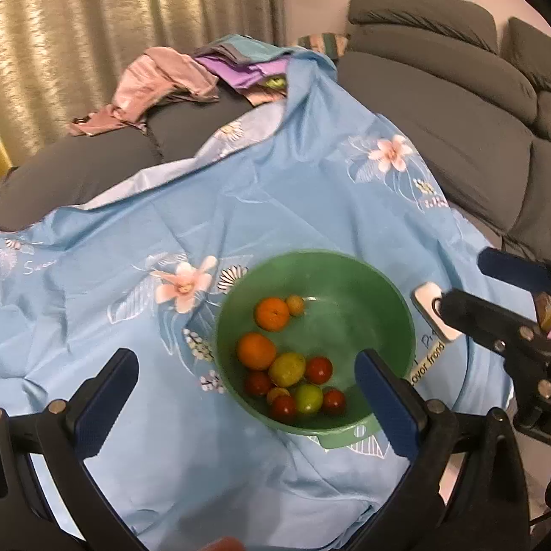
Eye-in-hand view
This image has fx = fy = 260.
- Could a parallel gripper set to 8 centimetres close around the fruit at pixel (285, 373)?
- yes
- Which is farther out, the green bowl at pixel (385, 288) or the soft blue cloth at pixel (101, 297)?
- the soft blue cloth
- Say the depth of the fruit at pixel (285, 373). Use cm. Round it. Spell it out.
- twenty-six centimetres
